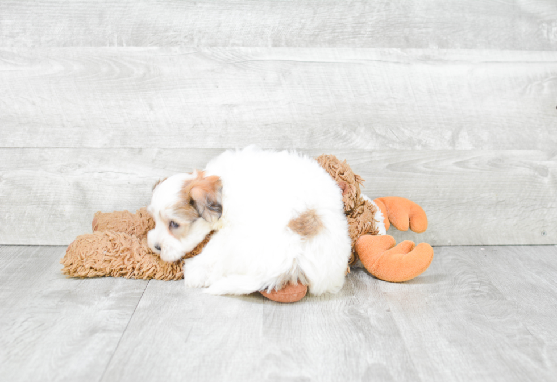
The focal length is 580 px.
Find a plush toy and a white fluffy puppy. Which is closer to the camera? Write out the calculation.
Plush toy: at (361, 215), depth ≈ 73.1 cm
White fluffy puppy: at (253, 223), depth ≈ 66.1 cm
Compare the depths: 66.1 < 73.1
Closer: white fluffy puppy
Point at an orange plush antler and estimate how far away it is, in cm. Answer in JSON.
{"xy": [393, 257], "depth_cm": 71.6}
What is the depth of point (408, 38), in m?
0.80
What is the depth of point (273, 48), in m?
0.78
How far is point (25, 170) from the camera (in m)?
0.81
